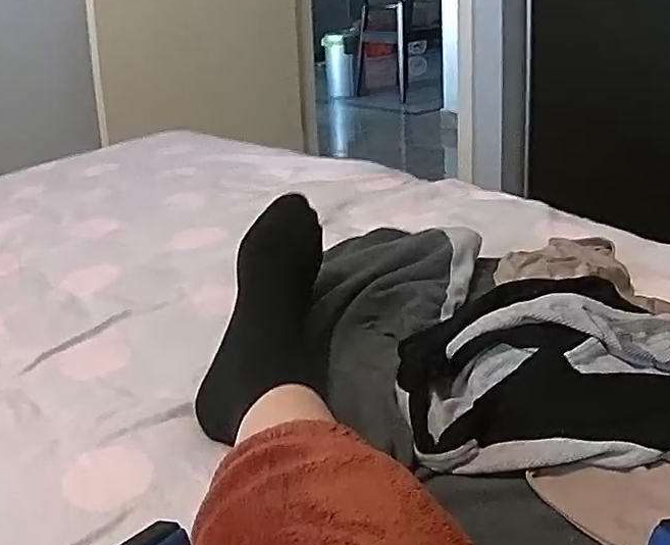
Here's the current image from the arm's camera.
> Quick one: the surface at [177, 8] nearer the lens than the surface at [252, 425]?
No.
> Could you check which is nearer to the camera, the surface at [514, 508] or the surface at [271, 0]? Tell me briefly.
The surface at [514, 508] is closer.
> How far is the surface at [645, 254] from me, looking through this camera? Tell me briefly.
0.82 m.
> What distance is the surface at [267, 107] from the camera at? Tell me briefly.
It's roughly 2.59 m from the lens.
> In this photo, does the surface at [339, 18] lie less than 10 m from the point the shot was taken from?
Yes.
